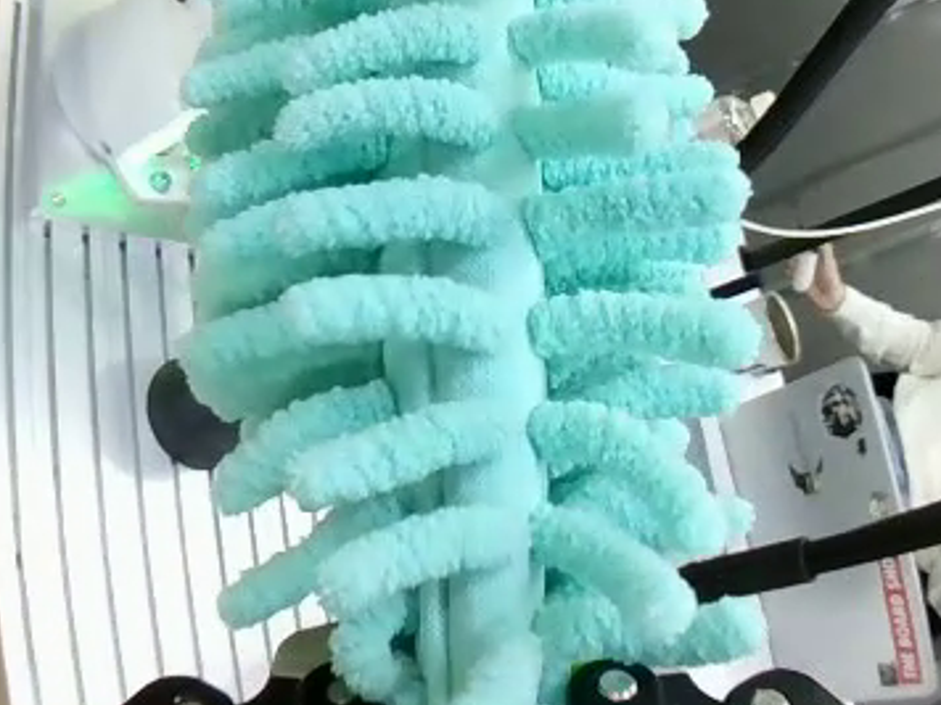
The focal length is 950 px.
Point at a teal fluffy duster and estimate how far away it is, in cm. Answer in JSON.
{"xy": [461, 199], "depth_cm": 10.7}
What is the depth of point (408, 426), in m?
0.102
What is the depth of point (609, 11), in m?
0.113
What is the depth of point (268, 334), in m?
0.106
